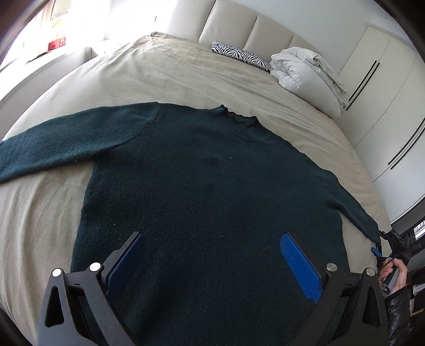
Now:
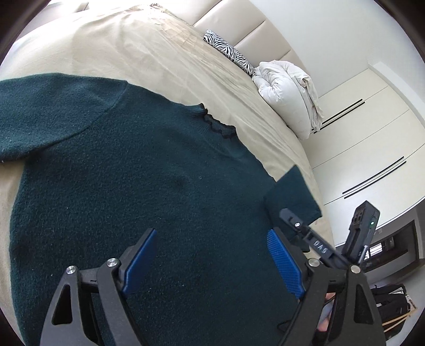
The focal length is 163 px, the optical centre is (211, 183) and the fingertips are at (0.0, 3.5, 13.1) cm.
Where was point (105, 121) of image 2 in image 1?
[149, 129]
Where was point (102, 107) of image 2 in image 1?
[144, 122]
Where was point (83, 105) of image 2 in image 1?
[129, 123]
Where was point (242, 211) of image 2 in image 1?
[274, 181]
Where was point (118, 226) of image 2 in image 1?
[168, 191]
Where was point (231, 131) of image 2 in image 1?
[254, 120]
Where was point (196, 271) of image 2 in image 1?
[234, 225]
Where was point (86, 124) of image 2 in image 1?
[136, 133]
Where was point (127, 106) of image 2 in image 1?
[162, 117]
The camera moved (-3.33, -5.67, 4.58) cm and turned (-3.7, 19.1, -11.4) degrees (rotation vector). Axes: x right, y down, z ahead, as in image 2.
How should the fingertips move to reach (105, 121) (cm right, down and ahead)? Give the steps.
Same point in image 1: (149, 129)
Lens distortion: too large to triangulate
Depth ≈ 14.4 cm
Right of the camera ≈ -12.0 cm
Down from the camera ≈ -7.0 cm
Offset = (right, down, depth) − fingertips = (-12.0, -7.0, 14.4) − (0.0, 3.5, 13.1) = (-12.0, -10.5, 1.3) cm
Between the fingers? no
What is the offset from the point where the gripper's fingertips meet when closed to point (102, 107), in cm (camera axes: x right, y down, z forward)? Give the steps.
Same point in image 1: (144, 122)
Lens distortion: too large to triangulate
Depth ≈ 14.6 cm
Right of the camera ≈ -13.1 cm
Down from the camera ≈ -9.0 cm
Offset = (right, down, depth) − fingertips = (-13.1, -9.0, 14.6) − (0.0, 3.5, 13.1) = (-13.1, -12.5, 1.5) cm
Between the fingers? no
